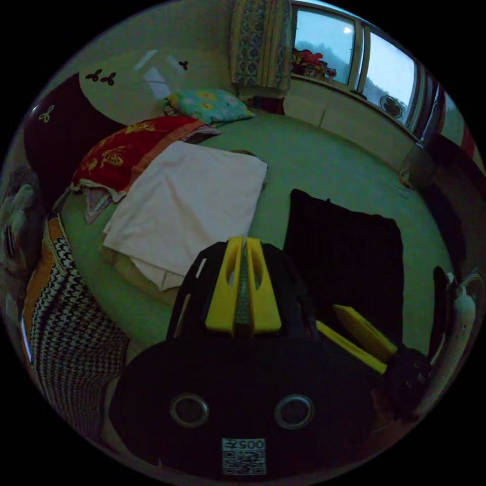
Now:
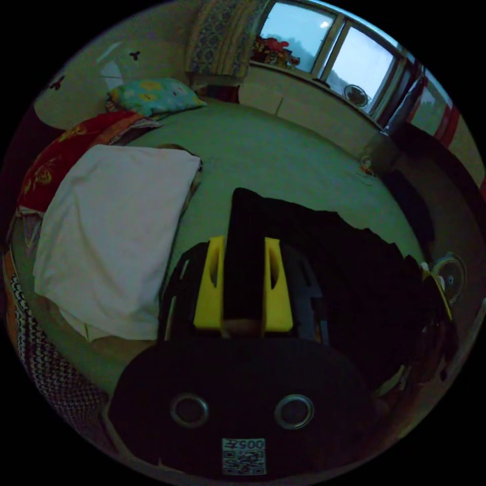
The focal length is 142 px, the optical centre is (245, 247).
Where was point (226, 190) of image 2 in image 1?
[285, 190]
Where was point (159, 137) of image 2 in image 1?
[223, 143]
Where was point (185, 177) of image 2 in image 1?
[258, 177]
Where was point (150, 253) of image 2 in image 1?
[236, 225]
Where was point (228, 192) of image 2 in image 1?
[287, 191]
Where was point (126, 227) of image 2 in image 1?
[218, 204]
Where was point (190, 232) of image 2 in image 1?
[261, 217]
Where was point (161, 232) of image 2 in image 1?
[244, 212]
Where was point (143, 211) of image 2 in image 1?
[230, 196]
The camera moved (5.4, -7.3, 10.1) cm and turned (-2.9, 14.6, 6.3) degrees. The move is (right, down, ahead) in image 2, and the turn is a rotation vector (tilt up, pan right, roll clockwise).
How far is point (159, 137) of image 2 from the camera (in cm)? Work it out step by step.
Same point in image 1: (223, 143)
Lens distortion: too large to triangulate
Depth ≈ 50.6 cm
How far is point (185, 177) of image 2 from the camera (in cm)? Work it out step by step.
Same point in image 1: (258, 177)
Lens distortion: too large to triangulate
Depth ≈ 30.0 cm
